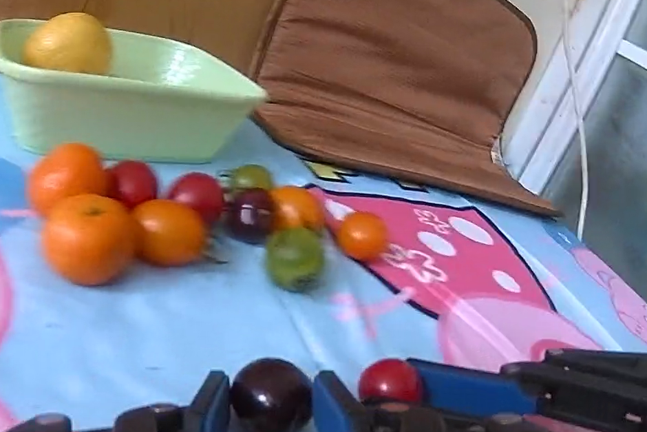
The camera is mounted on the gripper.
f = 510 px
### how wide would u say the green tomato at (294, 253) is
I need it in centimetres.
2.6 cm.

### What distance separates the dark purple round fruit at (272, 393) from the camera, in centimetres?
14.6 cm.

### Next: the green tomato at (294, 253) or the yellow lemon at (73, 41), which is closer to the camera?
The green tomato.

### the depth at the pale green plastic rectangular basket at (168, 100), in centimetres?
26.8 cm.

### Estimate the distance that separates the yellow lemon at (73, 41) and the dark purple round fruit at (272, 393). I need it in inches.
10.6 in.

